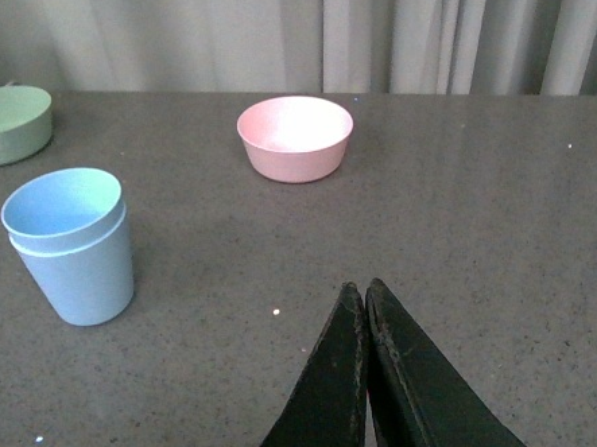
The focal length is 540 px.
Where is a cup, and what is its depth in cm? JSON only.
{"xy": [65, 218], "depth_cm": 40.4}
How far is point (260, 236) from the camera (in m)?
0.482
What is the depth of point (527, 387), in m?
0.349
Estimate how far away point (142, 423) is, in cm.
32.8
